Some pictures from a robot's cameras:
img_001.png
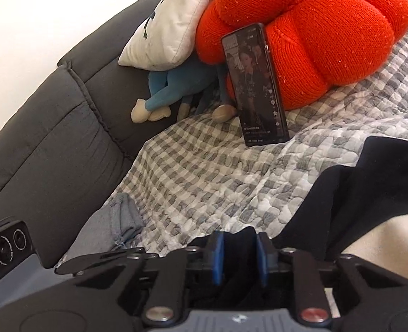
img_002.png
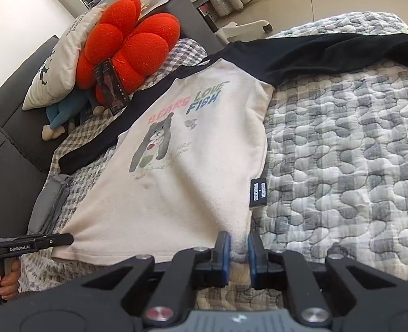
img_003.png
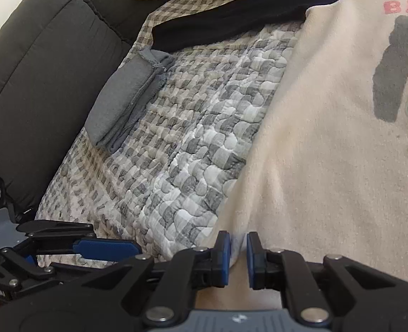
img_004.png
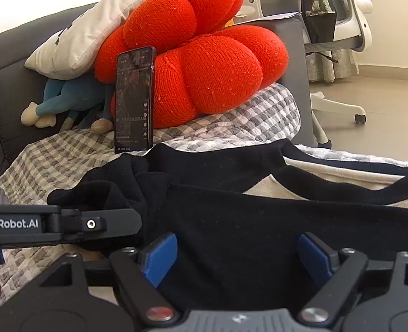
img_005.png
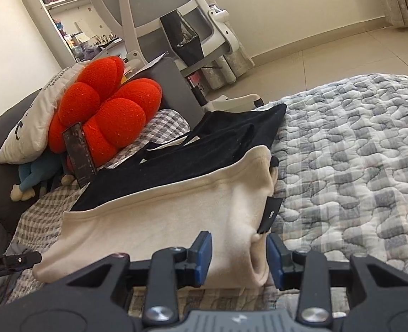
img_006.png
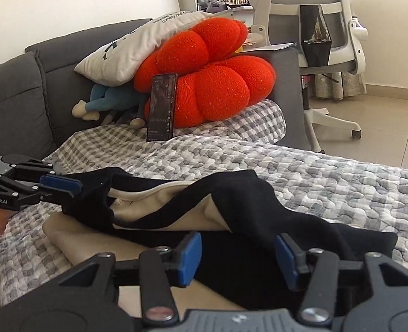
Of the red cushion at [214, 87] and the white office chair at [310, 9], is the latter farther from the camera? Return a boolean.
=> True
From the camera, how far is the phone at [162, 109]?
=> 59.6 cm, roughly.
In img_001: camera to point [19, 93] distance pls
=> The depth is 78.5 cm.
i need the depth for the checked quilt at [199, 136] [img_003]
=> Approximately 26.3 cm.
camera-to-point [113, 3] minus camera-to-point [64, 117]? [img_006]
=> About 27.5 cm further away.
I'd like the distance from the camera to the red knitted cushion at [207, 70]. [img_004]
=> Approximately 36.8 cm.
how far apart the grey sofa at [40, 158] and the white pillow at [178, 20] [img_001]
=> Around 52.9 cm, point to point.
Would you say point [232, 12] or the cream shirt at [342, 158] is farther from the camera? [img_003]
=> I'd go with point [232, 12].
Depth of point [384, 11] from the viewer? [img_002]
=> Point [384, 11] sits about 93.2 cm away.
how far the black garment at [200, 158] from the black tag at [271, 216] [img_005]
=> Roughly 16.0 cm.
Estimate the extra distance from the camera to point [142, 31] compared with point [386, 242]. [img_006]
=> The gap is 53.9 cm.
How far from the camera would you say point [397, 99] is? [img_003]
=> Around 14.1 cm.
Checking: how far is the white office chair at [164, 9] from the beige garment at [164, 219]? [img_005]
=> It's about 103.5 cm.
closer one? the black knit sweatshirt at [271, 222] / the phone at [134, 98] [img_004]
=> The black knit sweatshirt is closer.
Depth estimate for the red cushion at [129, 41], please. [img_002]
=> The red cushion at [129, 41] sits about 72.2 cm away.
